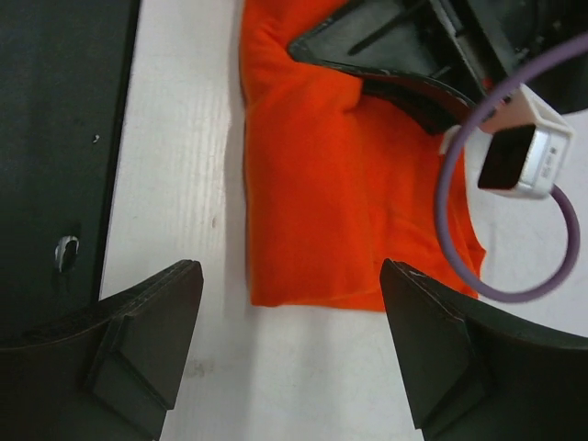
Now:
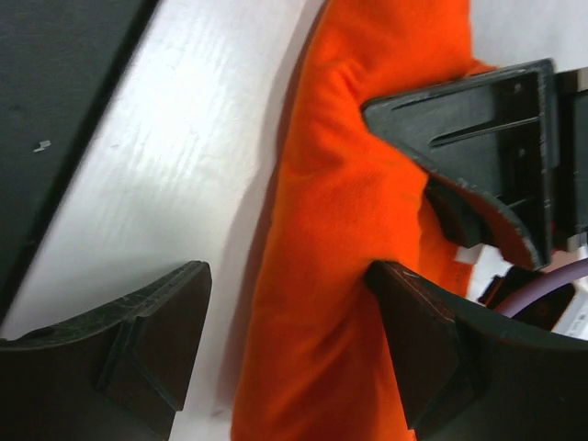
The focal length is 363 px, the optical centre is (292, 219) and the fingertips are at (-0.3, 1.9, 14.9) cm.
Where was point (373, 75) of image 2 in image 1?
[286, 22]
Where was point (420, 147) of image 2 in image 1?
[342, 58]
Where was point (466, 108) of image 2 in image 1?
[370, 16]
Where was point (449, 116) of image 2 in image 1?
[358, 27]
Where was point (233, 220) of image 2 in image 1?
[225, 164]
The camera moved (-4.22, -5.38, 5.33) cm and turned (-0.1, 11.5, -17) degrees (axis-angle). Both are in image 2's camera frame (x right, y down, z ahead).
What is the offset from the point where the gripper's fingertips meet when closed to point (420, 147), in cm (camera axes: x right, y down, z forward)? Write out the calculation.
Match in image 1: (342, 58)
Lens distortion: small
Without the rotation = (342, 58) rotated by (0.1, -11.5, 17) degrees = (314, 71)
Disparity in x = 314 - 420 = -106 px
Pixels from centre = 314 - 292 = 22 px
Depth = (focal length * move right - pixels from centre * move ahead) / disparity = (363 * (-4.22) - 22 * 5.33) / (-106) = (-1531.86 - 117.26) / (-106) = -1649.12 / (-106) = 15.6 cm
Right of the camera = (x - centre x) * depth / focal length = (420 - 292) * 15.6 / 363 = 5.5 cm
Down from the camera = (y - centre y) * depth / focal length = (147 - 219) * 15.6 / 363 = -3.1 cm
From the fingertips = (right, down, depth) - fingertips = (5.5, -3.1, 15.6) - (-0.3, 1.9, 14.9) = (5.8, -5.0, 0.7) cm
Between the fingers? no
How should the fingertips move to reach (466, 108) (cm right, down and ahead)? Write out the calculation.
Match in image 1: (370, 16)
Lens distortion: small
Without the rotation = (370, 16) rotated by (0.1, -11.5, 17) degrees = (351, 43)
Disparity in x = 351 - 466 = -115 px
Pixels from centre = 351 - 292 = 59 px
Depth = (focal length * move right - pixels from centre * move ahead) / disparity = (363 * (-4.22) - 59 * 5.33) / (-115) = (-1531.86 - 314.47) / (-115) = -1846.33 / (-115) = 16.1 cm
Right of the camera = (x - centre x) * depth / focal length = (466 - 292) * 16.1 / 363 = 7.7 cm
Down from the camera = (y - centre y) * depth / focal length = (108 - 219) * 16.1 / 363 = -4.9 cm
From the fingertips = (right, down, depth) - fingertips = (7.7, -4.9, 16.1) - (-0.3, 1.9, 14.9) = (8.0, -6.8, 1.2) cm
Between the fingers? no
